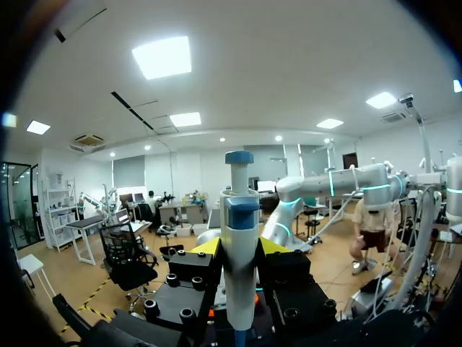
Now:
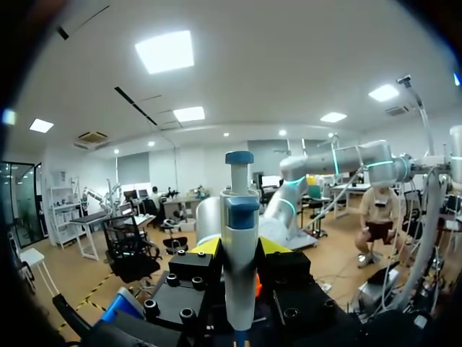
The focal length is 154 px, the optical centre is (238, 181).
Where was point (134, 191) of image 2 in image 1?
[130, 195]
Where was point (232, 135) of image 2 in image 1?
[228, 140]
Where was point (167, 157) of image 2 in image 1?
[162, 161]
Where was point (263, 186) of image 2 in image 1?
[259, 191]
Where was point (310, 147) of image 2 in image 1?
[305, 153]
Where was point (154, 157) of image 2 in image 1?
[150, 161]
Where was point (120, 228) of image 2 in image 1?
[117, 235]
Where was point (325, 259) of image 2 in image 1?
[319, 266]
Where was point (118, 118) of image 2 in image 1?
[114, 122]
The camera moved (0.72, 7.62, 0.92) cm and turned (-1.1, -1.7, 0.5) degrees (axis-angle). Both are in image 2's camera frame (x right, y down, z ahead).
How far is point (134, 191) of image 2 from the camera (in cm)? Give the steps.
In image 1: (130, 195)
Lens distortion: too large to triangulate
Estimated depth: about 471.8 cm
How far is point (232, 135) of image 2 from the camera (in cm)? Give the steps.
In image 1: (228, 140)
Lens distortion: small
With the camera's turn undone = (228, 140) rotated by (1.1, 1.7, -0.5) degrees = (232, 137)
Parallax in y = 137 - 135 = 2 px, too small to triangulate
Estimated depth: about 470.5 cm
